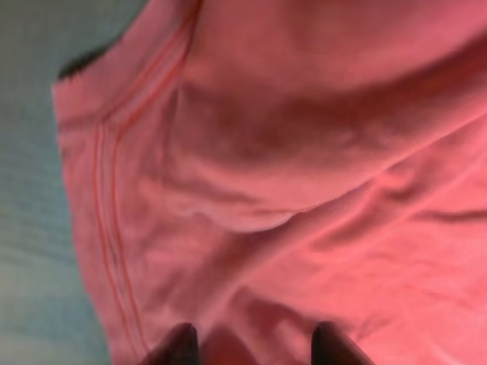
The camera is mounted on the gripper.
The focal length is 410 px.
Before grasping the red cloth at (358, 138), what lateral and vertical alignment move is needed?
[a] 4.2 cm left, 2.1 cm up [b] 4.2 cm left, 2.1 cm down [c] 4.2 cm right, 2.1 cm up [d] 4.2 cm right, 2.1 cm down
-> c
How far forward is the red cloth at (358, 138), measured from the fingertips along where the gripper points?
[a] 18.0 cm [b] 4.4 cm [c] 8.9 cm
-> c
